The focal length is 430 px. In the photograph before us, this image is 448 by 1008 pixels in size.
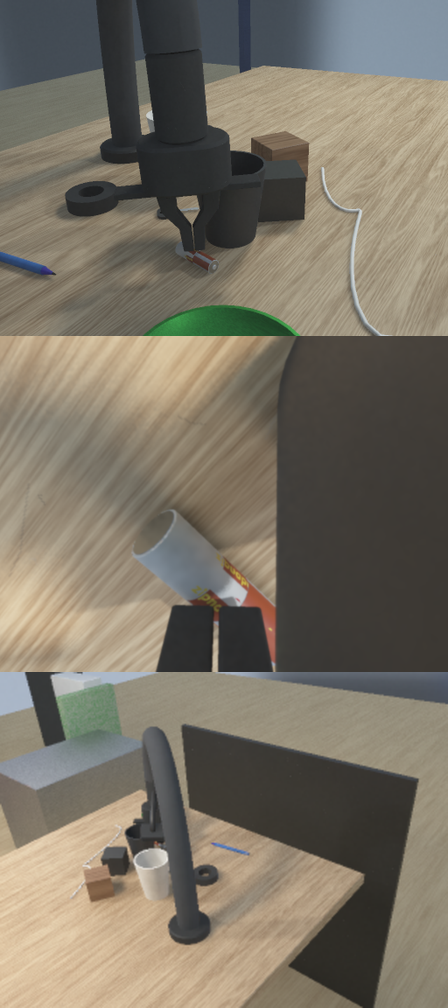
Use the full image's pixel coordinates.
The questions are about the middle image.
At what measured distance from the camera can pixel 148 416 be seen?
0.09 metres

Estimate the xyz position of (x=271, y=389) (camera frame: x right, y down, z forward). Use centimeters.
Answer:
(1.0, -2.4, 8.9)

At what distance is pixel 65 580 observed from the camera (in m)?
0.12

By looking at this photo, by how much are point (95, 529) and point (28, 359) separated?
0.04 m

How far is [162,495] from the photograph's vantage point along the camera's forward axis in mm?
102

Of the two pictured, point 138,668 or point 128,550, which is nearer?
point 128,550

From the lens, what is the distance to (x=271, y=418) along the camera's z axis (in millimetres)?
92

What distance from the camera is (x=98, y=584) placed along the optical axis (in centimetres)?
11.6

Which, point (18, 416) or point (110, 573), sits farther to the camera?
point (110, 573)

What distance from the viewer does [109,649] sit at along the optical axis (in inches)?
5.11

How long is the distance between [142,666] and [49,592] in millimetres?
39

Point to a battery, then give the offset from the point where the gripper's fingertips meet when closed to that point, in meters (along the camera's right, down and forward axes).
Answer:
[198,569], offset (-0.004, -0.012, -0.003)

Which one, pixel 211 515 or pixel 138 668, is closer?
pixel 211 515

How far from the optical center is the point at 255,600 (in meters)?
0.11

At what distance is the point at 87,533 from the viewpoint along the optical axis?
10.7cm

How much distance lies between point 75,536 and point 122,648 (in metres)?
0.04

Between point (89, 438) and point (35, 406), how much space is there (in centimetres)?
1.2

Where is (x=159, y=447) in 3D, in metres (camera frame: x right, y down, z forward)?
(-0.014, -0.013, 0.095)
